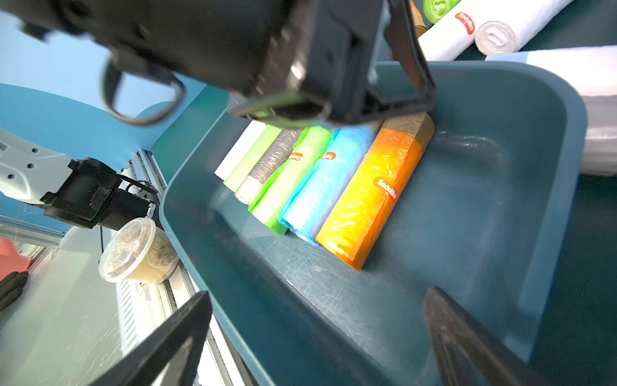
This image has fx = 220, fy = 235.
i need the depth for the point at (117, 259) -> 11.0 in
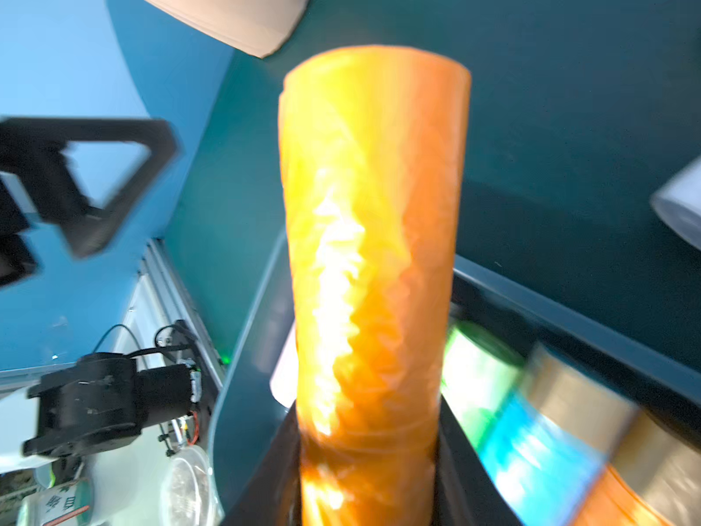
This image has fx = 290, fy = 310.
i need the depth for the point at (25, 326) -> 21.7 in
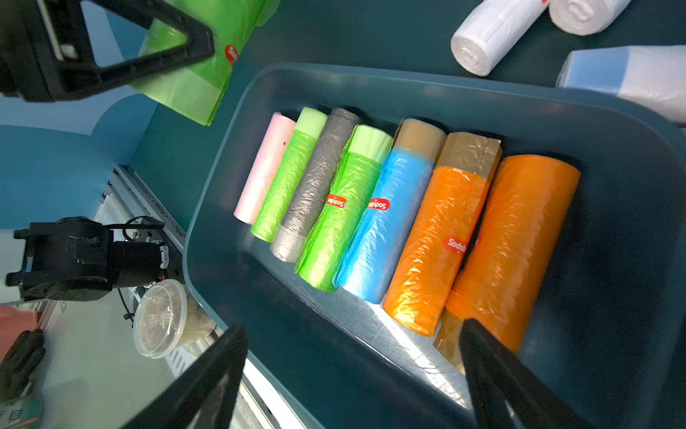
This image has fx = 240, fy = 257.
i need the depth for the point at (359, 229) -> 8.3 in
